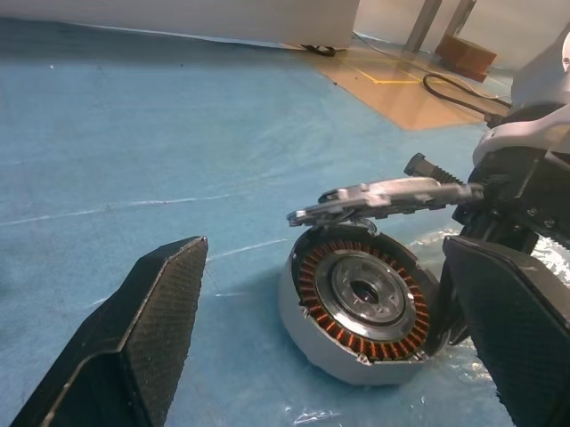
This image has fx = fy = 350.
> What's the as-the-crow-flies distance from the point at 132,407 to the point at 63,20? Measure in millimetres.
I'd say 558 millimetres.
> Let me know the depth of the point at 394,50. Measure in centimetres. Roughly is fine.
Around 92 centimetres.
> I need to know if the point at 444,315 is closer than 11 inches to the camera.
Yes
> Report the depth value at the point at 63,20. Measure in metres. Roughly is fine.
The depth is 0.45 metres.
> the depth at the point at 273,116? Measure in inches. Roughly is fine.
Maybe 16 inches.
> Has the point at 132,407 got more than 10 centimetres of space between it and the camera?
No
